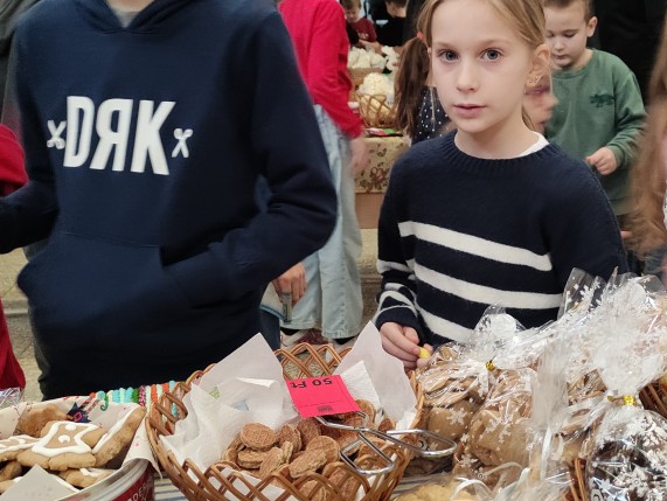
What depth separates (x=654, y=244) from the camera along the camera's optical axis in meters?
2.06

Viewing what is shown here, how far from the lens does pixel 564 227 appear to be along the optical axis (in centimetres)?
135

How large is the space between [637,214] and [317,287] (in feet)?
5.88

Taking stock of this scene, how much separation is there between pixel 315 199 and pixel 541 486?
59 cm

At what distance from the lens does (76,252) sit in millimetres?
1289

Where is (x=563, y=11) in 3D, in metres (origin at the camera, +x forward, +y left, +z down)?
(2.69, -0.81, -0.84)

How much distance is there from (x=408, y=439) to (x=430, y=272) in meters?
0.56

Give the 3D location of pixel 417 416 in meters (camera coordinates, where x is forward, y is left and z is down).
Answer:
(0.97, -0.10, 0.20)

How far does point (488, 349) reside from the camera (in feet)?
3.50

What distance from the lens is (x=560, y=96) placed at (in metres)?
2.78

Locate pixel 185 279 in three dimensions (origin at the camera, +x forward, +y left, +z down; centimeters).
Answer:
(124, 22, 4)

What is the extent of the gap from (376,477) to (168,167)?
0.60 m

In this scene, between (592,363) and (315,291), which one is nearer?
(592,363)

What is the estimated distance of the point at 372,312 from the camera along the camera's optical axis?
167 inches

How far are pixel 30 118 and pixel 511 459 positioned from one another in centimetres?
100

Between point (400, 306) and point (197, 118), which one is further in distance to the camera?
point (400, 306)

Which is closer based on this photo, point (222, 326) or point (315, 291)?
point (222, 326)

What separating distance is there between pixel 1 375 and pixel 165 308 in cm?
62

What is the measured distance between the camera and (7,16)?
8.99 ft

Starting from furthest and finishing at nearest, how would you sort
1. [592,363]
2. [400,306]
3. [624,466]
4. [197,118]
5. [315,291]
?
[315,291]
[400,306]
[197,118]
[592,363]
[624,466]

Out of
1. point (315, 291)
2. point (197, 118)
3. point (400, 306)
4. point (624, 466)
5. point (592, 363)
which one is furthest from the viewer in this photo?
point (315, 291)

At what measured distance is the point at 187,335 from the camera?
135cm

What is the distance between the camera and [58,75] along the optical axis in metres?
1.34
